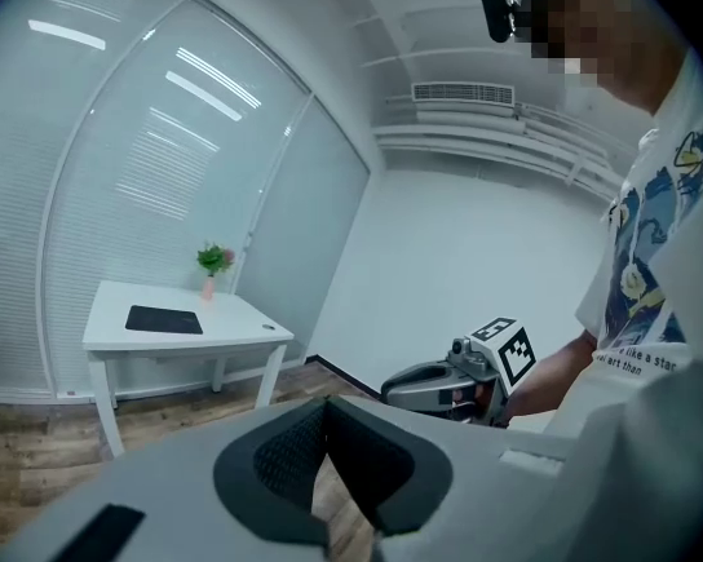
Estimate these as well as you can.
Prompt: What distance is there between point column 281, row 155 and point column 335, row 333 in cm? Leave out the unit.
Response: 191

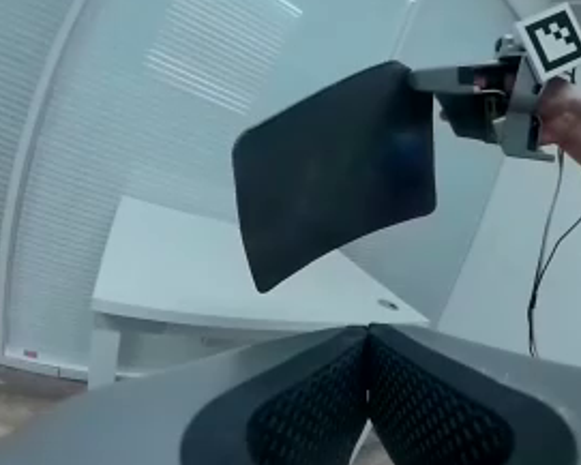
Prompt: What distance is there between point column 277, row 196 and point column 127, row 217 in cm? Leave out the unit.
Response: 73

